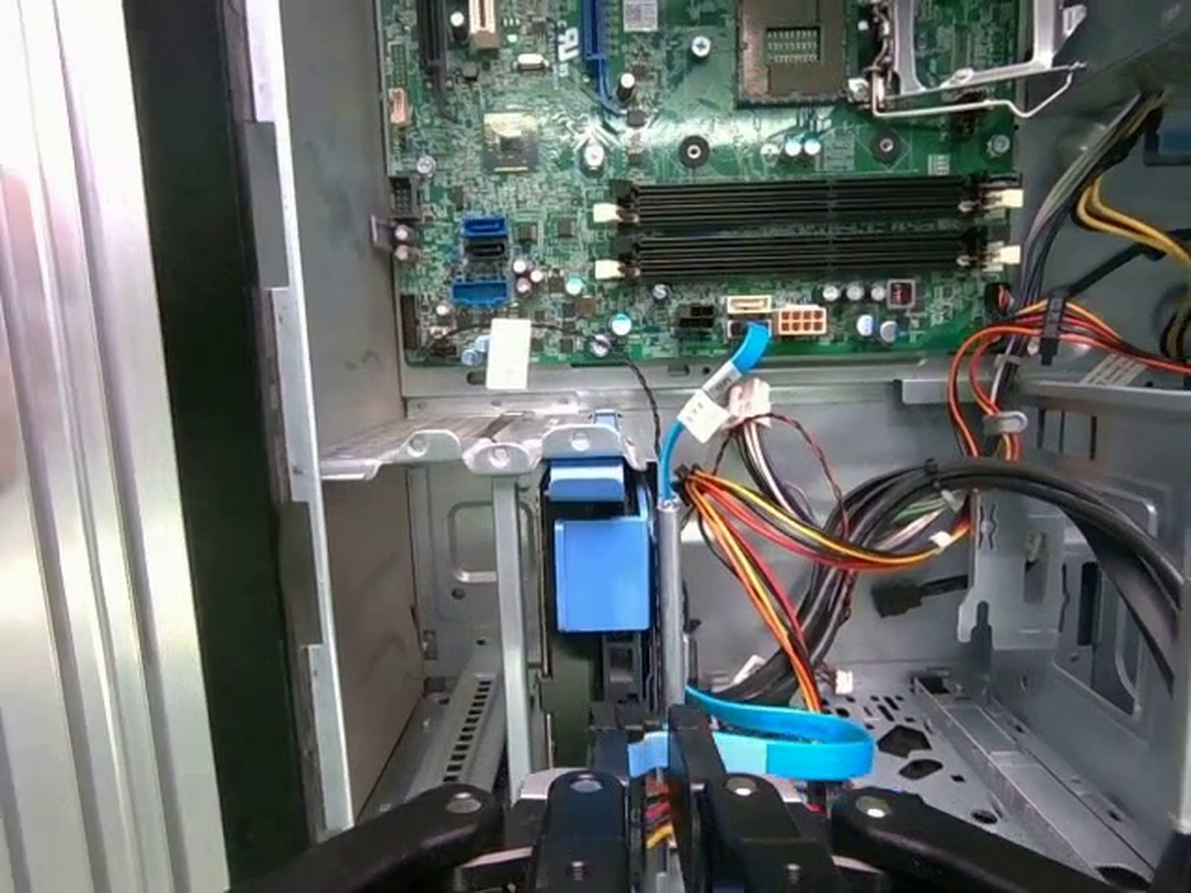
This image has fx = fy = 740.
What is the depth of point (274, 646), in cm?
15.5
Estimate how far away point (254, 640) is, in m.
0.155
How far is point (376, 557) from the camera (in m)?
0.274
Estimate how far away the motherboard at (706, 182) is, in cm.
28.4
